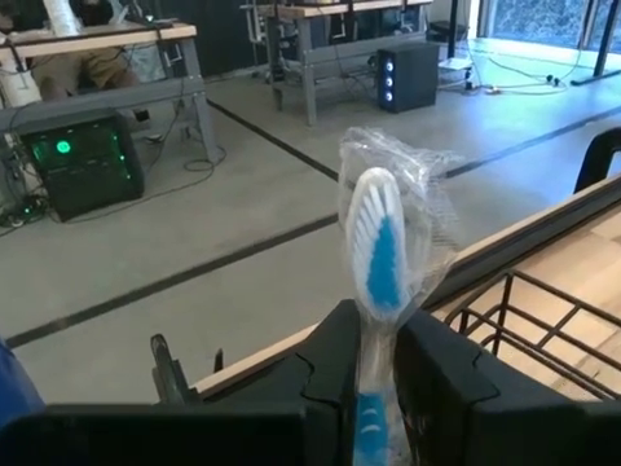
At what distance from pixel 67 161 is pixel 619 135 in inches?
101.71

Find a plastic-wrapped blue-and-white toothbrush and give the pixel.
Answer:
[374,254]

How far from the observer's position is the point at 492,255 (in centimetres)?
35.7

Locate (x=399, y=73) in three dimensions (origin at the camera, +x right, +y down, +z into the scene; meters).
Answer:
(0.728, -1.304, 3.380)

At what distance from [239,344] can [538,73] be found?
13.188 feet

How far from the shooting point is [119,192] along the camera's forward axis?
259.7 cm

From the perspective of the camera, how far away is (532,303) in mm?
324

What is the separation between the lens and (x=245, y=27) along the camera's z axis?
455.0 cm

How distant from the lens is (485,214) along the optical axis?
6.659ft

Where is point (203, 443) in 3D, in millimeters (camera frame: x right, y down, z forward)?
(-9, 18, 36)

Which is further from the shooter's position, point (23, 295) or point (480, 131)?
point (480, 131)

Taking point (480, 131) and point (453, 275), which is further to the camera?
point (480, 131)

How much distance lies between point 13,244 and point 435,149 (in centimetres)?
255.5

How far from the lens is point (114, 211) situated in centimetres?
252.7

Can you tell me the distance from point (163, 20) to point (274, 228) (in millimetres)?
1633

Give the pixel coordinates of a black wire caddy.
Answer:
(566, 335)

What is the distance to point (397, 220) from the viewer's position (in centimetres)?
8.8

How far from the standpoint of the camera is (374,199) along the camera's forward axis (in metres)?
0.09
